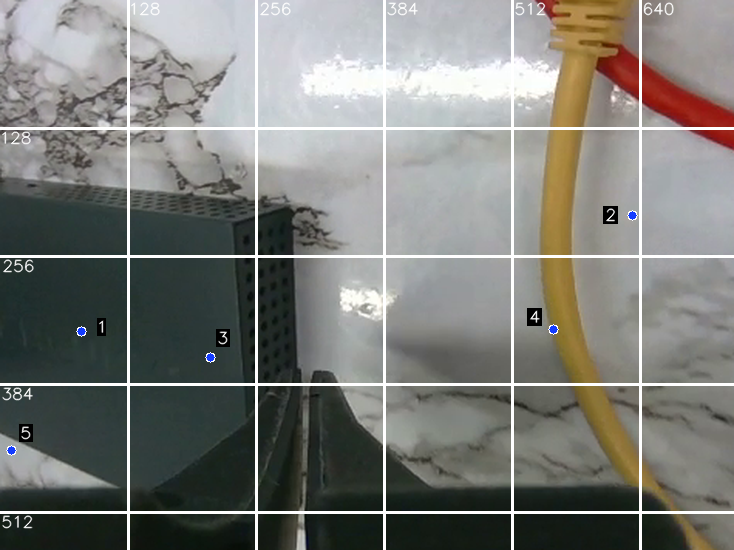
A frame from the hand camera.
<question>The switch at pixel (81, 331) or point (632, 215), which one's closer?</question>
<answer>point (632, 215)</answer>
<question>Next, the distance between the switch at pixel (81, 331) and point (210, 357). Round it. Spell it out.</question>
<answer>five centimetres</answer>
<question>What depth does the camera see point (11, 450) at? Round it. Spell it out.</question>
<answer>twenty-eight centimetres</answer>
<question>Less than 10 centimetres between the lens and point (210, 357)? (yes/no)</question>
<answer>no</answer>
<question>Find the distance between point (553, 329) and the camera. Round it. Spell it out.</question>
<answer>thirteen centimetres</answer>
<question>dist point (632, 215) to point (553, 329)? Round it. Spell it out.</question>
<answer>three centimetres</answer>
